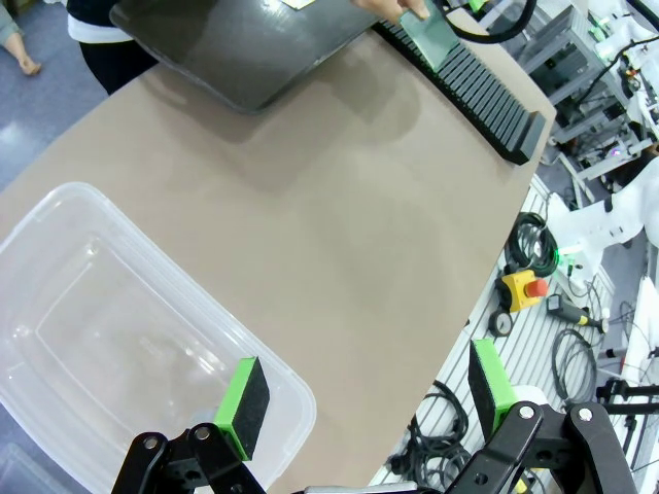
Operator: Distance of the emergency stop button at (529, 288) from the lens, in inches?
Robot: 27.9
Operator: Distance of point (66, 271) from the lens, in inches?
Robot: 13.9
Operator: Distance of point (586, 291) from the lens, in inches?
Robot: 34.3
